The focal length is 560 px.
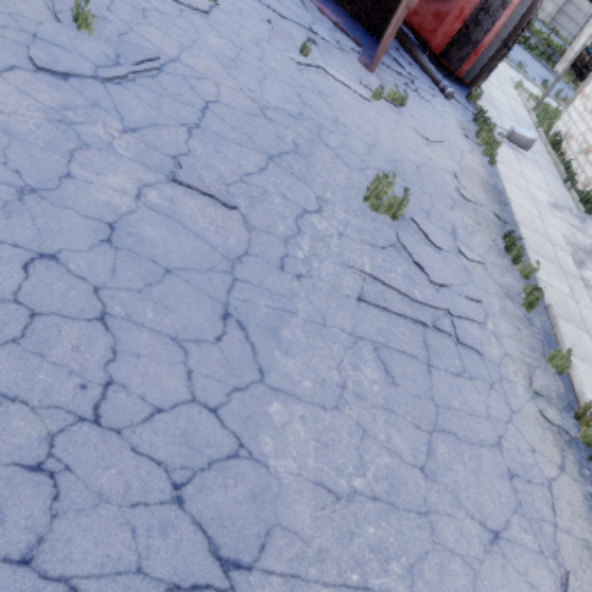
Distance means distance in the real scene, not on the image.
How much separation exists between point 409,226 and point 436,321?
6.96 feet

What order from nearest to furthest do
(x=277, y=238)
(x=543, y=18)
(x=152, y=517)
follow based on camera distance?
(x=152, y=517) < (x=277, y=238) < (x=543, y=18)

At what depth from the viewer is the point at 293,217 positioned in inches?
282

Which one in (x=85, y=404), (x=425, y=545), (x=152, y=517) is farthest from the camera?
(x=425, y=545)

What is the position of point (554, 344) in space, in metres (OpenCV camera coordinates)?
(4.00, 0.74, 8.24)

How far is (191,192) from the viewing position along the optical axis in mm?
6491

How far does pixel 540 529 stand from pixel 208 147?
5763mm

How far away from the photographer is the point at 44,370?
4.08 meters

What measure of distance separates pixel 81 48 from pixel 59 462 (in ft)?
18.2

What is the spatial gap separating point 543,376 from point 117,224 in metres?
5.43

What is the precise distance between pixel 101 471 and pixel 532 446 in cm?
465

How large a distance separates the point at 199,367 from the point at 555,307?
23.0 feet

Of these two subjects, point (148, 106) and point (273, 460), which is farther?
point (148, 106)

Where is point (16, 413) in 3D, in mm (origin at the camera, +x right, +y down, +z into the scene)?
(-1712, 766, 3763)

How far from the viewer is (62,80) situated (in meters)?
6.89

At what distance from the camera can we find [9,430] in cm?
366

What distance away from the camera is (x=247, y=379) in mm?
4834

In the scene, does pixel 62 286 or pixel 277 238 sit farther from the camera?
pixel 277 238

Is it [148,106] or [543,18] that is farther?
[543,18]

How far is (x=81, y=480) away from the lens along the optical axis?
359 cm

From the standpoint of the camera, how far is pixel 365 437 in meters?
4.94

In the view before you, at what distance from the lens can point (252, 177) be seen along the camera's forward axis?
24.2ft

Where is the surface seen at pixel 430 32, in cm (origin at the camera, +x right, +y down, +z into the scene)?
(367, -676, 1581)
